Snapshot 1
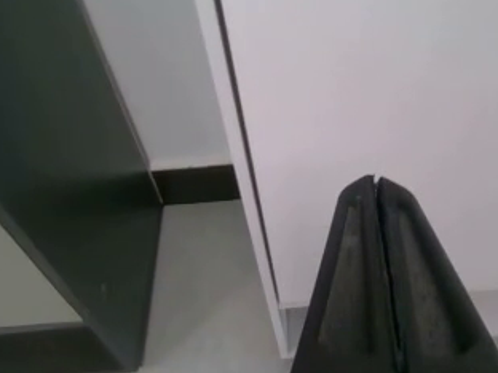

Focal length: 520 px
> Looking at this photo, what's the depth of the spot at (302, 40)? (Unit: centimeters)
23.6 cm
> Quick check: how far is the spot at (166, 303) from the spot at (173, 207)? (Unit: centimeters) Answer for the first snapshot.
12.1 cm
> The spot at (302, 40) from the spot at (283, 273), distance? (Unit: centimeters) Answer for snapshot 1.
19.0 cm
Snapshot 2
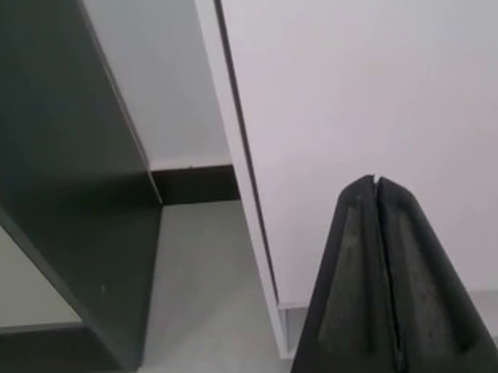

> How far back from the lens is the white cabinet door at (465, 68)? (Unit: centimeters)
24.3 cm
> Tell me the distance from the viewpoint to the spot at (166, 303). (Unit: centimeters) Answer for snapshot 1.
54.7 cm
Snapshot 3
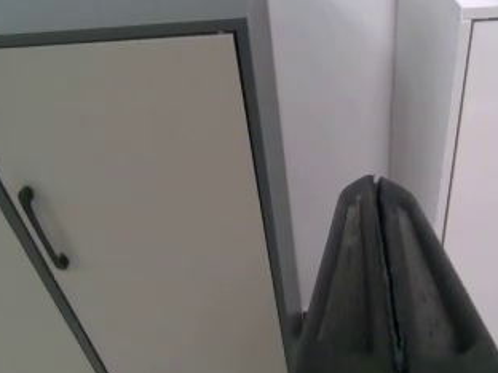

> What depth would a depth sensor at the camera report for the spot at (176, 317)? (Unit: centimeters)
52.2 cm
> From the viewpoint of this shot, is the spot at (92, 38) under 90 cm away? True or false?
true
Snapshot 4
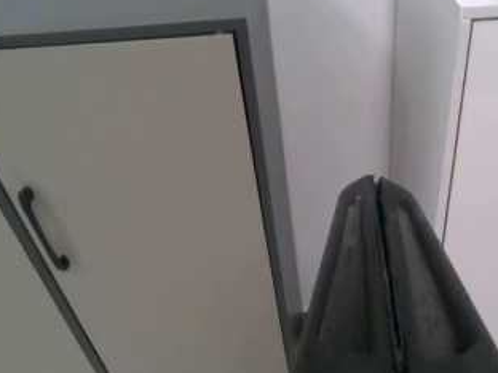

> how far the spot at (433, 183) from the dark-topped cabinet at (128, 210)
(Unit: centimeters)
25.7 cm
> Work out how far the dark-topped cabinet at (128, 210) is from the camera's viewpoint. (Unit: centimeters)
45.1 cm
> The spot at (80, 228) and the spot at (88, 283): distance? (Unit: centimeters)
6.4 cm
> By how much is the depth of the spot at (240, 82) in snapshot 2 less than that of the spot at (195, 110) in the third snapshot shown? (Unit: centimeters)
14.0 cm
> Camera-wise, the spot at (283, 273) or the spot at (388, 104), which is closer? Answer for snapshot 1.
the spot at (388, 104)
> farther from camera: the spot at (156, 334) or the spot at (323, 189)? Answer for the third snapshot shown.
the spot at (323, 189)
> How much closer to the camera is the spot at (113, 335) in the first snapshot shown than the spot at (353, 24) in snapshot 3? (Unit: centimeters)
9.1 cm
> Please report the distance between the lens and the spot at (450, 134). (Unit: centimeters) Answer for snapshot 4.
39.2 cm
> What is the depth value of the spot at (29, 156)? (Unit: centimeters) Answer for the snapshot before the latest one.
42.9 cm
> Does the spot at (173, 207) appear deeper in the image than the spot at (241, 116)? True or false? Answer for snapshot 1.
true
